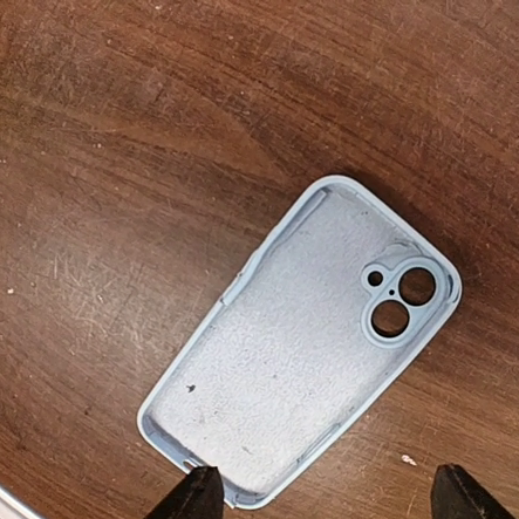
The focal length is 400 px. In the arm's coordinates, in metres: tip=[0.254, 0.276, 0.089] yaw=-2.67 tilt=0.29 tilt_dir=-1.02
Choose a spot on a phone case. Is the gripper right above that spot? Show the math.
Phone case: at (286, 360)
Where the gripper would land: (329, 383)
Error right in the image ≈ -0.018 m
Error up in the image ≈ 0.010 m
Image right, in the arm's axes = (cos(yaw), sin(yaw)) = (cos(-2.67), sin(-2.67)) = (-0.891, -0.454)
Image up, in the arm's axes = (-sin(yaw), cos(yaw)) = (0.454, -0.891)
Move = error right × image right + error up × image up = -0.018 × (-0.891, -0.454) + 0.010 × (0.454, -0.891) = (0.021, -0.001) m
New position = tip + move = (0.254, 0.276) + (0.021, -0.001) = (0.275, 0.275) m
Length of the move = √(0.021² + (-0.001)²) = 0.021 m
Lined up (within 0.02 m)? 0.021 ≥ 0.02, so no
